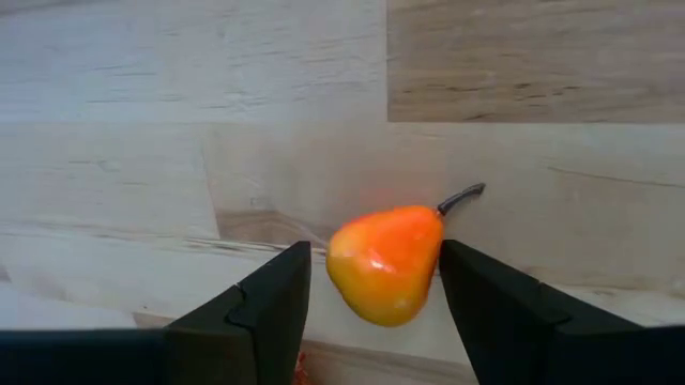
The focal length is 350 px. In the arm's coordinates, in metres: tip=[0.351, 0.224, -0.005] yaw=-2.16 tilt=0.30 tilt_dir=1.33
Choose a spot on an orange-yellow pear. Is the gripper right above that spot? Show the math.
Orange-yellow pear: at (381, 258)
Spot straight below the gripper: (382, 251)
Gap right in the image ≈ 0.002 m
Gap up in the image ≈ 0.009 m (measured in the arm's xy plane; from this camera angle, the point appears below the landing spot)
Image right, in the arm's axes = (cos(yaw), sin(yaw)) = (cos(-2.16), sin(-2.16)) = (-0.556, -0.831)
Image up, in the arm's axes = (-sin(yaw), cos(yaw)) = (0.831, -0.556)
Move = gap right × image right + gap up × image up = 0.002 × (-0.556, -0.831) + 0.009 × (0.831, -0.556) = (0.006, -0.007) m
Goal = tip + move = (0.351, 0.224) + (0.006, -0.007) = (0.357, 0.217) m
Distance to move = √(0.006² + (-0.007)²) = 0.009 m
Lined up (within 0.02 m)? 0.009 < 0.02, so yes
